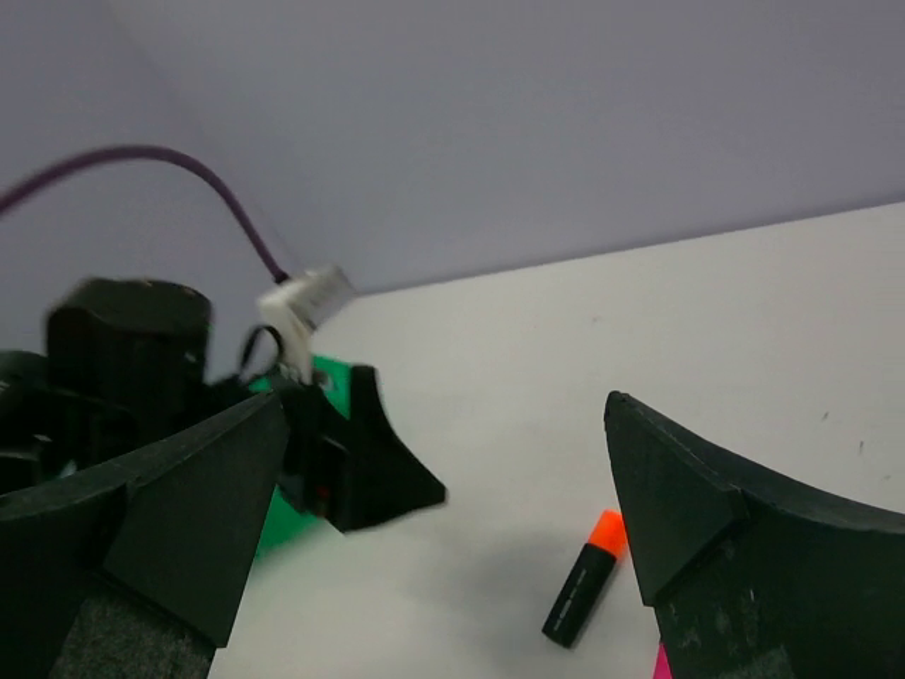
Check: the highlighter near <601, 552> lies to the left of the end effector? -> No
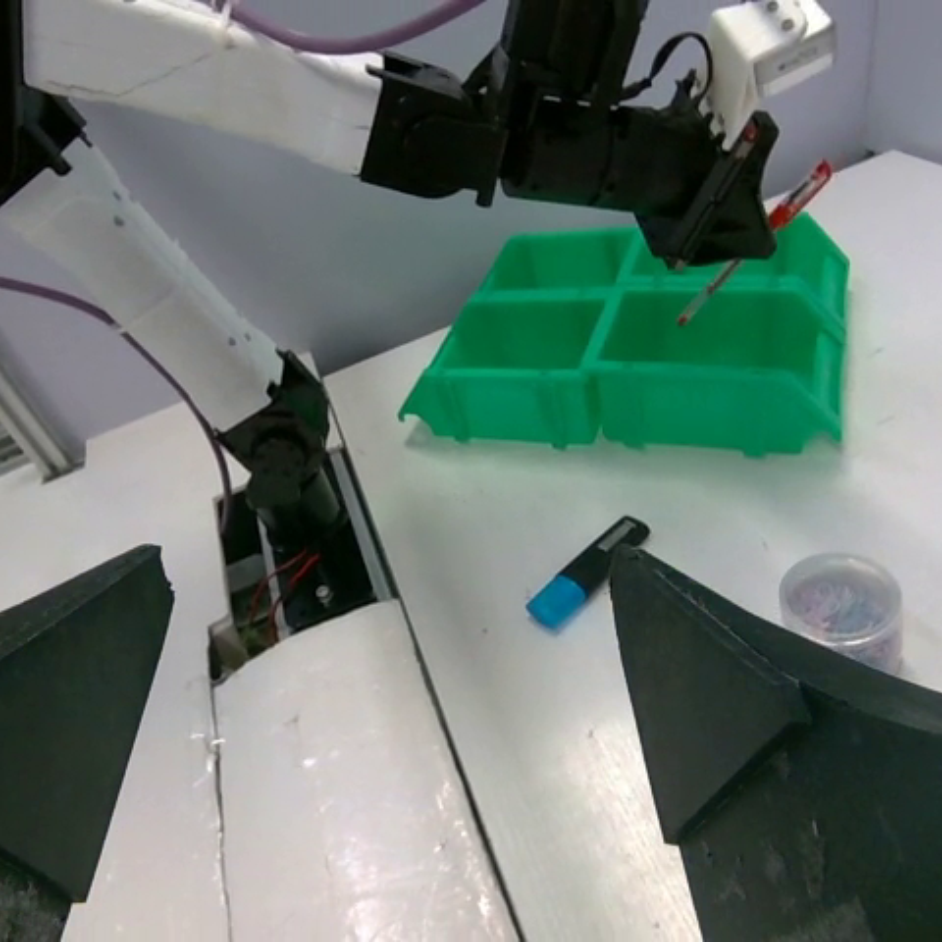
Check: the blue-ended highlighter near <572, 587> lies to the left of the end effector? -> No
